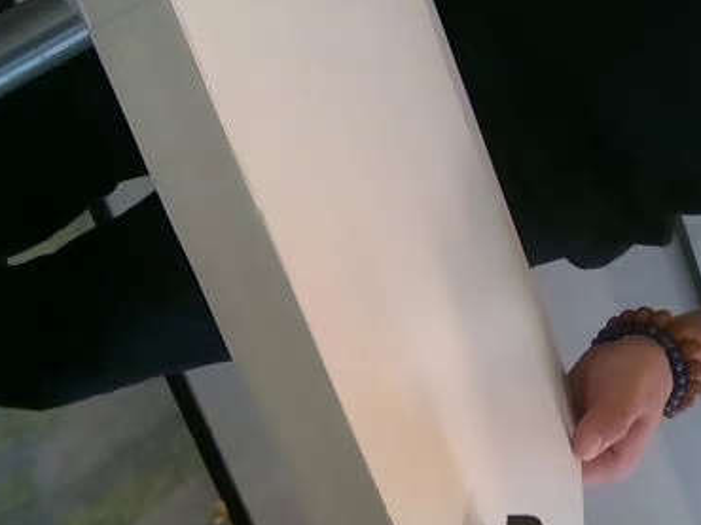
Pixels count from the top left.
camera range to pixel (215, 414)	1534 millimeters.
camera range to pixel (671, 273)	1202 millimeters.
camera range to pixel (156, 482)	1370 millimeters.
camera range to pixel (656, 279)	1211 millimeters.
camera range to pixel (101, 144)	762 millimeters.
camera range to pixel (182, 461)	1462 millimeters.
